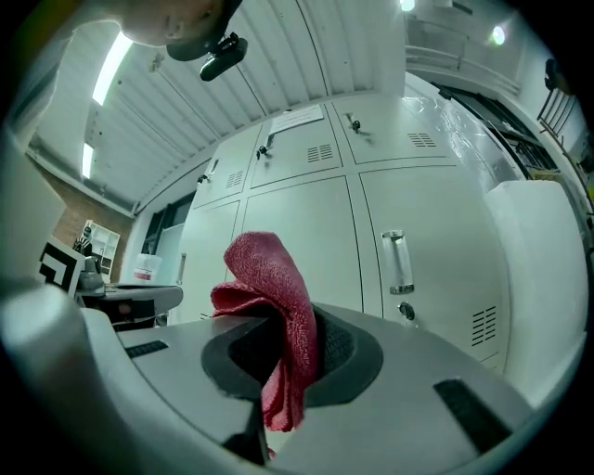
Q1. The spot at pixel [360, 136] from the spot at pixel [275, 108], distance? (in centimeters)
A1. roughly 154.4 centimetres

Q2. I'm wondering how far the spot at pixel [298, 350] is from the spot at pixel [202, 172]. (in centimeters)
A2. It comes to 255.4 centimetres.

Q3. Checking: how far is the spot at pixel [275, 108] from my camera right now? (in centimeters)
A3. That's 126.0 centimetres.

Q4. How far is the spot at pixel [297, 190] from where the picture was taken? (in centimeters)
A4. It's roughly 32.5 centimetres from the lens.

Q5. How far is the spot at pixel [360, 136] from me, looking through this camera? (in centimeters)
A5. Depth: 32.6 centimetres.

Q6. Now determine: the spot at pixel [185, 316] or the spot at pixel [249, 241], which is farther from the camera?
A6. That would be the spot at pixel [185, 316].

